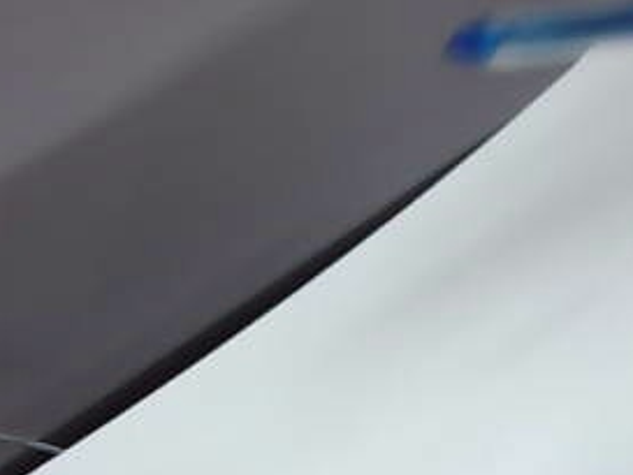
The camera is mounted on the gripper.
**Question:** The surface at x=288, y=1 vs the surface at x=381, y=144: is the first one nearer the camera? Return a boolean.
**Answer:** true

**Question:** The surface at x=590, y=339 further away than the surface at x=286, y=172? Return a boolean.
**Answer:** false

**Question:** Given 800 millimeters, is the surface at x=288, y=161 nearer the camera than that? Return a boolean.
**Answer:** false

**Question:** Distance of the surface at x=597, y=188 from the lens? Measure in mm.
**Answer:** 469 millimeters

**Question:** Based on this photo, what's the distance between the surface at x=286, y=172 and the surface at x=590, y=339? Measure in mm.
**Answer:** 640 millimeters

**Question:** Find the depth of the surface at x=501, y=390. Measure in mm.
**Answer:** 415 millimeters

**Question:** What's the length of the vector from the surface at x=288, y=161 to the surface at x=501, y=390? Measure in mm.
**Answer:** 635 millimeters

